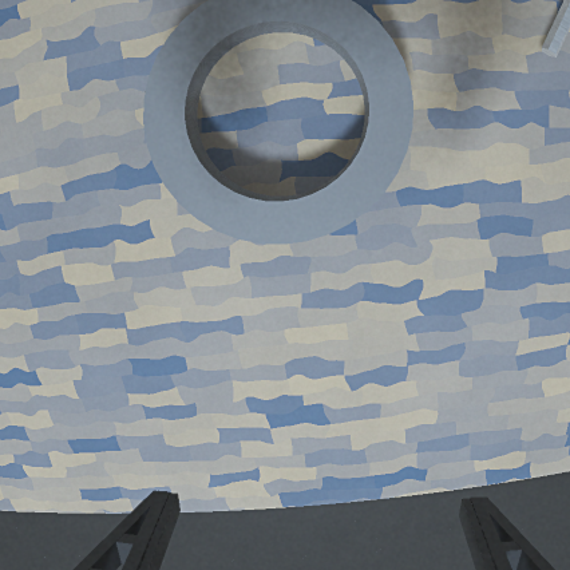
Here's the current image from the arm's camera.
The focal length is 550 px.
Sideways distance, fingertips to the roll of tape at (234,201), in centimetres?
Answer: Left 3.7 centimetres
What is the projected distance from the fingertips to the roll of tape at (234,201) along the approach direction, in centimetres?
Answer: About 10.8 centimetres
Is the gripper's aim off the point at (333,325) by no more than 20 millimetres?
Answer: Yep
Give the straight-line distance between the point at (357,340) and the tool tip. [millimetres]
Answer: About 134 millimetres
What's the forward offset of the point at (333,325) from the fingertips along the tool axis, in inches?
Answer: About 5.2 inches
